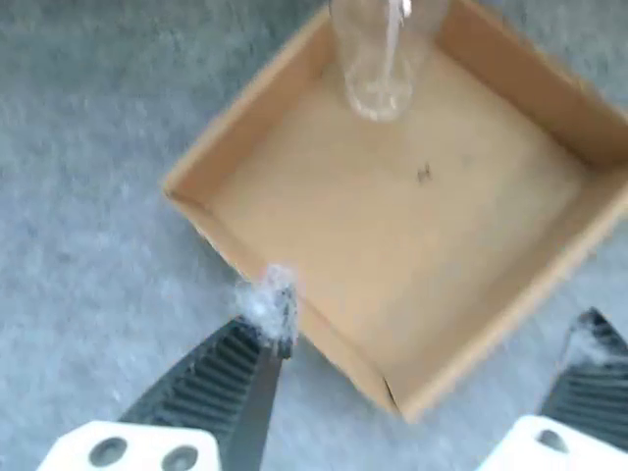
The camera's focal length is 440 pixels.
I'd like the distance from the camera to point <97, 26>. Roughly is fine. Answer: 25cm
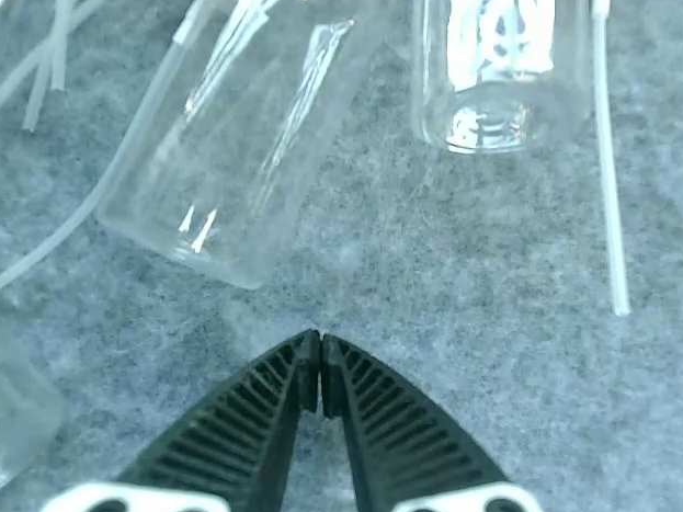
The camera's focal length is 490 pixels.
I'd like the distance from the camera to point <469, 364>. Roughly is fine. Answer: 13cm
